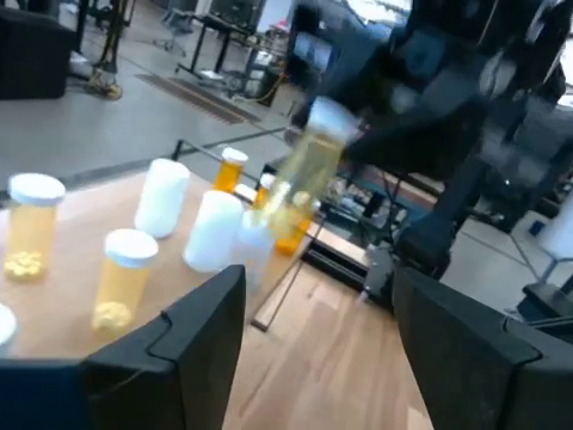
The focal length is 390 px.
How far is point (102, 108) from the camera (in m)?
3.308
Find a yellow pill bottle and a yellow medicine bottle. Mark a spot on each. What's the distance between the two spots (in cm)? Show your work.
Yellow pill bottle: pixel (35, 190), depth ≈ 21.7 cm
Yellow medicine bottle: pixel (130, 245), depth ≈ 21.0 cm
Gap across the image ≈ 6.5 cm
Depth gap = 21.7 − 21.0 = 0.7 cm
Total distance = √(gap across the image² + depth gap²) = √(6.5² + 0.7²) = 6.5 cm
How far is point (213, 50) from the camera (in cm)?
583.3
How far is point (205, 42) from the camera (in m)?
5.826
